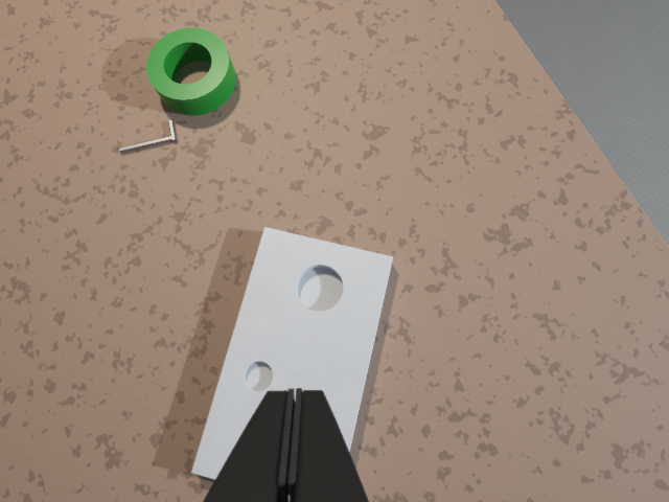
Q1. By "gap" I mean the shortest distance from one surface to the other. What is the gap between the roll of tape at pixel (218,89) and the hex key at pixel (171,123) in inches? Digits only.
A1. 0.3

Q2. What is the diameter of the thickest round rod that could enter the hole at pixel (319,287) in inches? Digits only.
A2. 1.1

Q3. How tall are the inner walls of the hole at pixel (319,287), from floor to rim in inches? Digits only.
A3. 0.3

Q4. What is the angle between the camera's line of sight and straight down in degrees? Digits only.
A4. 14

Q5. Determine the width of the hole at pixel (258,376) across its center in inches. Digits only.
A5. 0.6

